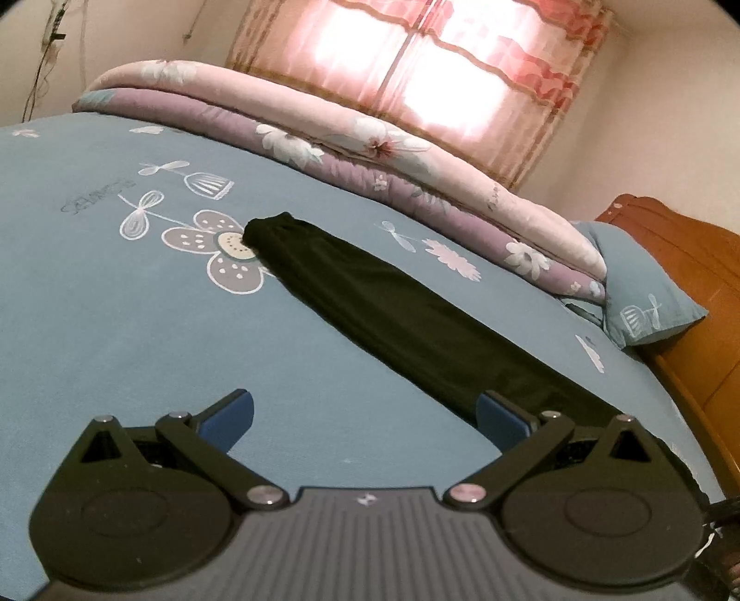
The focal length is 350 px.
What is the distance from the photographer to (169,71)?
675mm

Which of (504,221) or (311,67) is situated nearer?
(504,221)

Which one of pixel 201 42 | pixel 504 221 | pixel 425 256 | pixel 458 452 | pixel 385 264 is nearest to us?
pixel 458 452

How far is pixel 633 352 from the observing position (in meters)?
0.95

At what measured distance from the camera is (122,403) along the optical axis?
0.564ft

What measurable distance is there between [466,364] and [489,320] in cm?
18.1

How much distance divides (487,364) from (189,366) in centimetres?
34.2

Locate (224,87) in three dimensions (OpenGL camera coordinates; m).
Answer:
(-0.380, 0.600, -0.721)

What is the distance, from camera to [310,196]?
665 millimetres

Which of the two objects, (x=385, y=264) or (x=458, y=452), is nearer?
(x=458, y=452)

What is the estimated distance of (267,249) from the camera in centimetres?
38.5

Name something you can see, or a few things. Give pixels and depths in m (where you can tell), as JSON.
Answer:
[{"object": "blue pillow", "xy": [643, 305], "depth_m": 0.861}, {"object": "printed grey flower", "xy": [218, 249], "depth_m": 0.365}, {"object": "blue flowered bedsheet", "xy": [116, 323], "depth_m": 0.215}, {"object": "wooden headboard", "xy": [685, 277]}]

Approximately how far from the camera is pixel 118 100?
0.65 m

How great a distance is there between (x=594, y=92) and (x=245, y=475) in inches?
121.34

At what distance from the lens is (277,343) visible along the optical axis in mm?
290

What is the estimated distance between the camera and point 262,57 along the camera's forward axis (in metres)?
1.78

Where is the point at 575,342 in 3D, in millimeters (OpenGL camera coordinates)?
(490, -74, -697)

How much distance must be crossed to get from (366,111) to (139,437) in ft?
7.76
